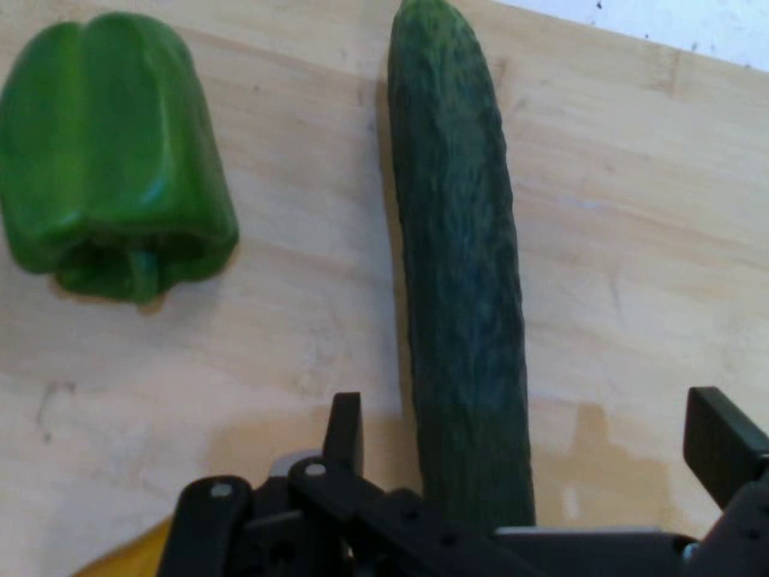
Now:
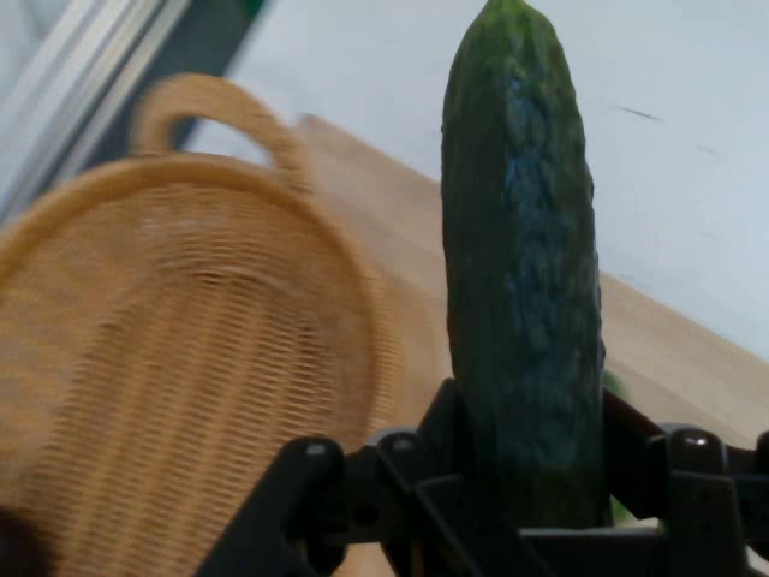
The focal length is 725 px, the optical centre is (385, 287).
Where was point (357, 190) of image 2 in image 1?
out of view
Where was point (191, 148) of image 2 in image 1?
out of view
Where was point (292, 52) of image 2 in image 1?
out of view
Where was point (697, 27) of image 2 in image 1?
out of view
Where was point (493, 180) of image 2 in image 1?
moved
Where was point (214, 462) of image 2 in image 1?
out of view
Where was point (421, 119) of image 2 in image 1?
out of view
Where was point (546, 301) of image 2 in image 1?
moved
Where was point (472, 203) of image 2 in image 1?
moved
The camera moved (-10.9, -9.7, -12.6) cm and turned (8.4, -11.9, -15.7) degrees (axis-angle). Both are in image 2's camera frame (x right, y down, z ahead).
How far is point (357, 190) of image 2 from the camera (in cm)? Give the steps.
Same point in image 1: out of view, so can't triangulate
Estimated depth: about 49.9 cm
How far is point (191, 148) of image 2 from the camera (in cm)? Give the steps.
Same point in image 1: out of view, so can't triangulate
Estimated depth: about 53.6 cm
